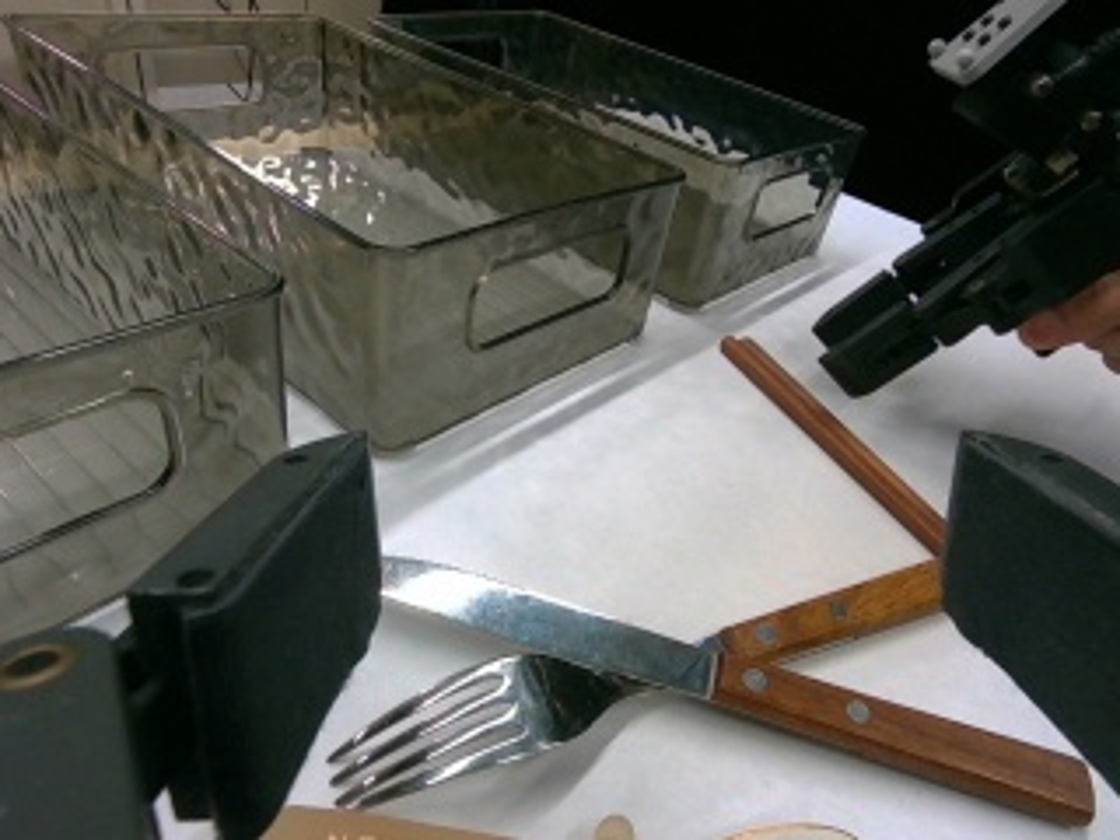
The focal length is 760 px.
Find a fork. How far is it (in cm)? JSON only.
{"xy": [512, 708], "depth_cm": 17.3}
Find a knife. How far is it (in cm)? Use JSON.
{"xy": [1027, 778], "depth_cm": 18.5}
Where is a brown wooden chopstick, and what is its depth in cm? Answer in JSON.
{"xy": [918, 516], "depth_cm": 27.3}
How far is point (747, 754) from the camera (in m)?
0.191
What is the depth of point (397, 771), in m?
0.165
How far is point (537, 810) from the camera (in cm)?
17.1
